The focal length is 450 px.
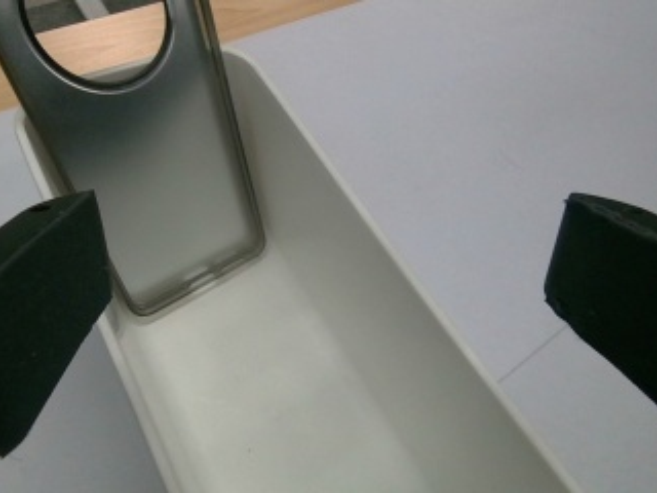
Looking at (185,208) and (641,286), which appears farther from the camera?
(185,208)

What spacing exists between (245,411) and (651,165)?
34.0cm

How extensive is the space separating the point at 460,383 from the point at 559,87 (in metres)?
0.321

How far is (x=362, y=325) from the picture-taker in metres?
0.195

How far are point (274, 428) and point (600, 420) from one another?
6.63 inches

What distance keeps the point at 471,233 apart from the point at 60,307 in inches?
9.89

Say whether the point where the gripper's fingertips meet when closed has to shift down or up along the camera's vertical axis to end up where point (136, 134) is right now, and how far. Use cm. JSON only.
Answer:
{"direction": "up", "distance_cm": 4.2}

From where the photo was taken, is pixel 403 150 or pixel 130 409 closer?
pixel 130 409

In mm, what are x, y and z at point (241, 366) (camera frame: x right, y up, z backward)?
(-43, -59, -215)

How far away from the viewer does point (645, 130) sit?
36.5cm

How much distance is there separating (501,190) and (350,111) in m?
0.117

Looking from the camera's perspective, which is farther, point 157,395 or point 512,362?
point 512,362

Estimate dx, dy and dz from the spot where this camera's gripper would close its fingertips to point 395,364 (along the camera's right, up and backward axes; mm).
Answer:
(29, -53, -76)

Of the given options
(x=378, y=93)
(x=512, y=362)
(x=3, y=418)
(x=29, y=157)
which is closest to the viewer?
(x=3, y=418)

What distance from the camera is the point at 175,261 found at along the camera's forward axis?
0.723ft

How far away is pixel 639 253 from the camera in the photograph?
7.4cm

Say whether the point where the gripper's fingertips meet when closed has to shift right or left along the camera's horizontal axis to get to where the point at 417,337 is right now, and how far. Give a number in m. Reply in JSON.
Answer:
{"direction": "right", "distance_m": 0.034}

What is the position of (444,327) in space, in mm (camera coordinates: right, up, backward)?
(36, -26, -143)

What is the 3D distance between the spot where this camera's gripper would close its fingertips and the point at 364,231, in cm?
5.5

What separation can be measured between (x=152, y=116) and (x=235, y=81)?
0.042m

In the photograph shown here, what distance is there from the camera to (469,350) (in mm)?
140

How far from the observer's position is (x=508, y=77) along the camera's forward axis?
0.372m

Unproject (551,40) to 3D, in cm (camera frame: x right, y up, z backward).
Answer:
(19.8, 18.4, -40.9)

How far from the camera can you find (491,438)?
0.145 meters

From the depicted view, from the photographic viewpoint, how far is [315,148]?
171 millimetres

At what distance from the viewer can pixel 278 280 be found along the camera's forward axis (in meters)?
0.241

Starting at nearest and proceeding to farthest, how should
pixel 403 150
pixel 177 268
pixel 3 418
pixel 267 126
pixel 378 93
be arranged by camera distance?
pixel 3 418
pixel 267 126
pixel 177 268
pixel 403 150
pixel 378 93
